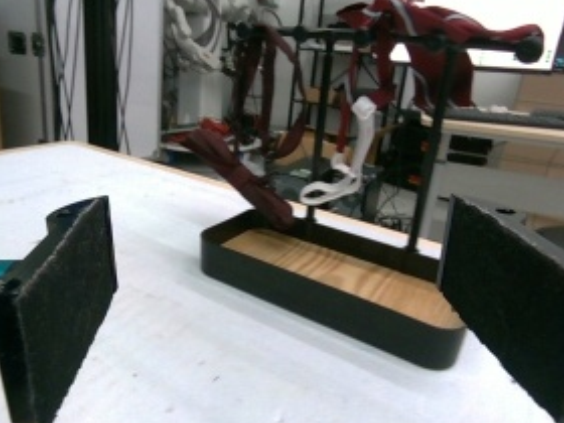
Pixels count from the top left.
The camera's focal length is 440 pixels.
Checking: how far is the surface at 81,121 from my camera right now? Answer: 1.896 meters.
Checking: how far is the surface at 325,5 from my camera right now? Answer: 3.168 meters.
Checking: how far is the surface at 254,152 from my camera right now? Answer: 0.370 meters.
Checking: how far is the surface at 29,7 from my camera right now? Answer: 1.844 meters.
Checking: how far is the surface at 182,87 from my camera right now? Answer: 3.075 meters.
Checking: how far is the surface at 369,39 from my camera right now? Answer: 0.297 meters.
